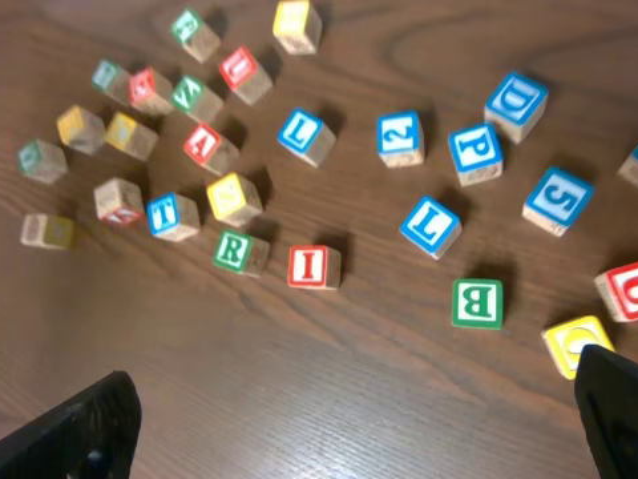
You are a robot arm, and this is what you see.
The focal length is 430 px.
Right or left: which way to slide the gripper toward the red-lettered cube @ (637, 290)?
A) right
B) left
A
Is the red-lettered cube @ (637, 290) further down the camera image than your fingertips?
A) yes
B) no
B
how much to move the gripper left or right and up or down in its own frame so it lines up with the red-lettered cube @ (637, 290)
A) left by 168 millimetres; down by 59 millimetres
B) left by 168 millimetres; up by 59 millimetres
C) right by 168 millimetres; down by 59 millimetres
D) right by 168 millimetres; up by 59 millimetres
C
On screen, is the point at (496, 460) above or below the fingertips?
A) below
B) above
A
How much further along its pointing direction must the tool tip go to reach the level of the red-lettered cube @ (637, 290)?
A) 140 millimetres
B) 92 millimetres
A
